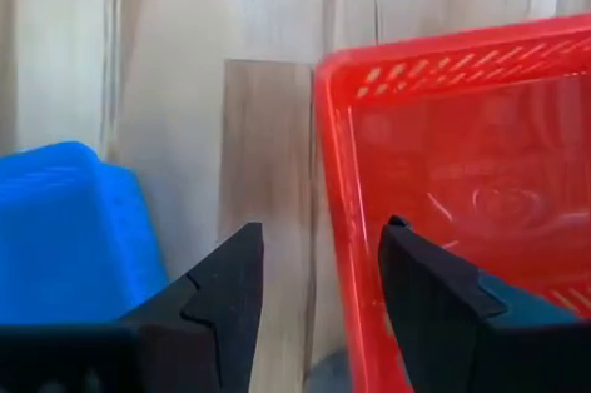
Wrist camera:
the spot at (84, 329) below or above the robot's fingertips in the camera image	Below
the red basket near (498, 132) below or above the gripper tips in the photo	Above
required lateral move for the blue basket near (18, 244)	Left
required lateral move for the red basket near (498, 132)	Right
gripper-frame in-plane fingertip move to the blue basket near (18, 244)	Left: 13.0 centimetres / down: 3.8 centimetres
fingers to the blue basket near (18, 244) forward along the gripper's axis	5.9 centimetres
